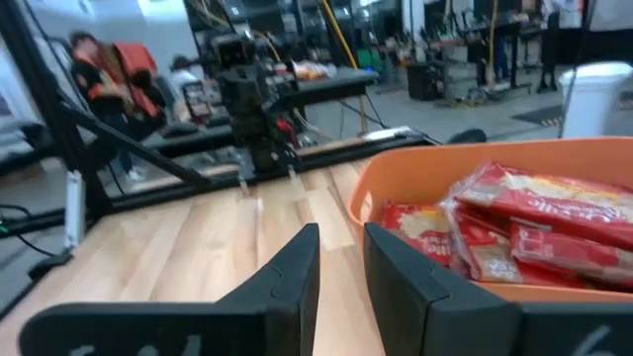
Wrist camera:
What distance separates the bags near (524, 232) from the camera?
(A) 114.7 centimetres (B) 24.4 centimetres (C) 52.9 centimetres (D) 11.3 centimetres
B
If I'm looking through this camera, how far away is point (419, 275)?
(A) 14.4 centimetres (B) 6.8 centimetres (C) 9.9 centimetres (D) 4.6 centimetres
B
Give the depth of the basket near (396, 172) relative to the camera.
(A) 40.2 centimetres (B) 156.5 centimetres (C) 20.4 centimetres (D) 79.3 centimetres
A
Please determine how far apart the bags near (524, 232) and the basket near (396, 172) are.
(A) 17.6 centimetres (B) 39.5 centimetres (C) 59.3 centimetres (D) 26.4 centimetres
A
